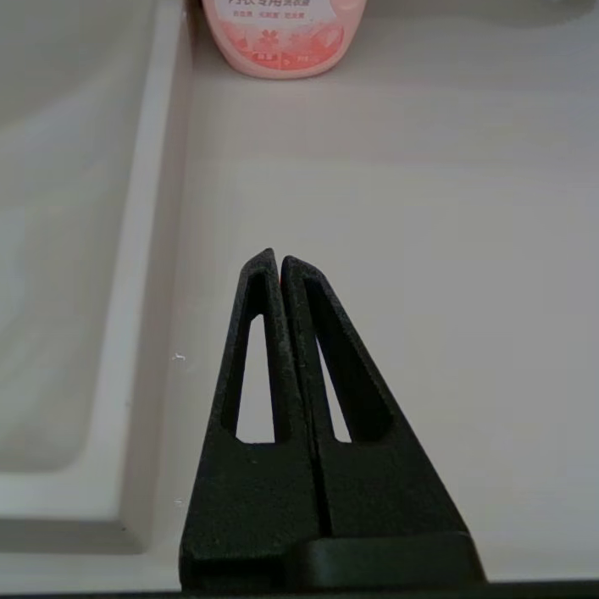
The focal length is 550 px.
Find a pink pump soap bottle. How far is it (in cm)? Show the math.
Location: (285, 30)
Edge pixels: (213, 33), (354, 33)
Size in pixels = 354 - 213 = 141 px
Physical size ~ 9.5 cm
Distance = focal length * physical size / size in pixels = 550 * 9.5 / 141 = 37.1 cm
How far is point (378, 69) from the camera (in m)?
0.39
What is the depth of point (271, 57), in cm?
37.0
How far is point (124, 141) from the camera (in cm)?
30.8
